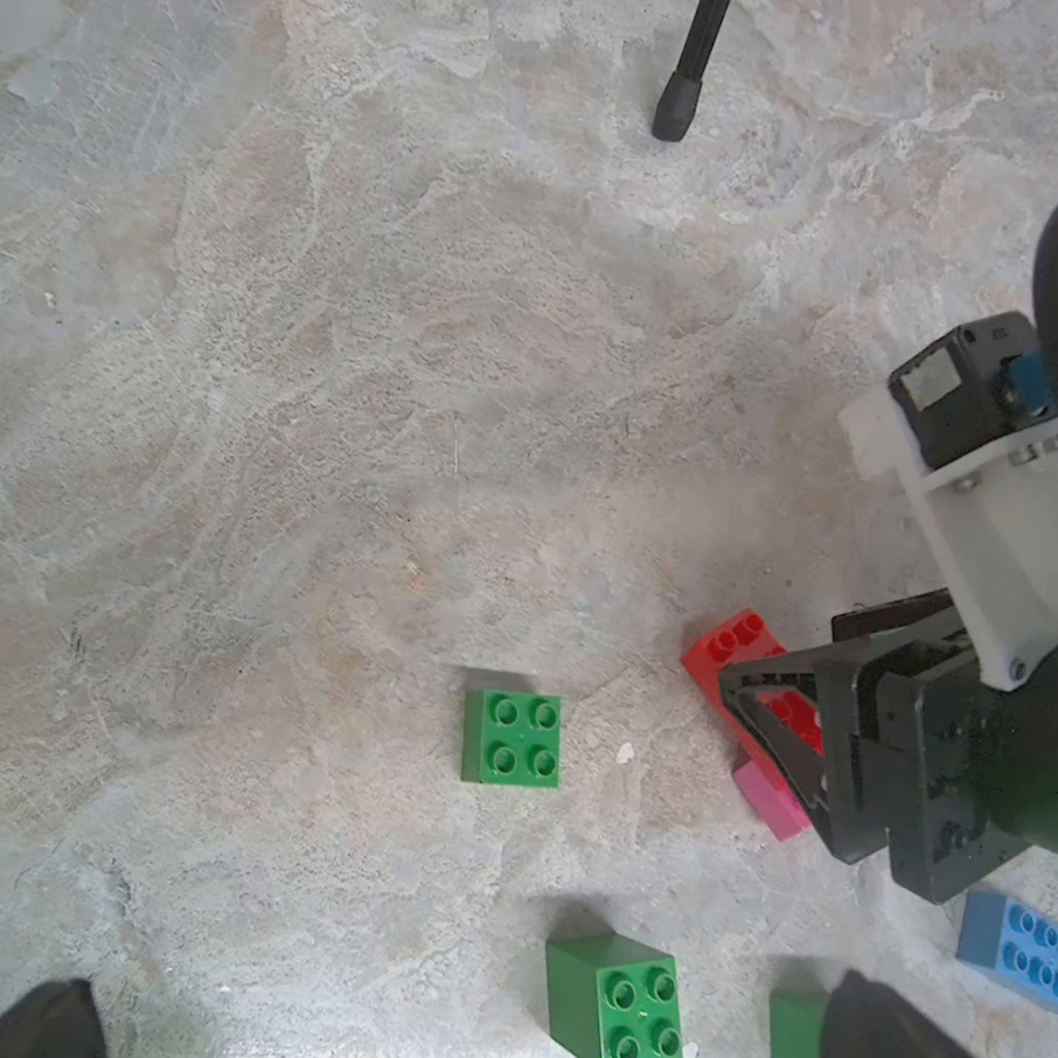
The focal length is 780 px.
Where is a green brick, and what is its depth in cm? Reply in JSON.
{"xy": [615, 1002], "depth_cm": 26.6}
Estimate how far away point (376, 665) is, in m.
0.287
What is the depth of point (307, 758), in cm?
27.4
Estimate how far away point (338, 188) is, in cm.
31.5
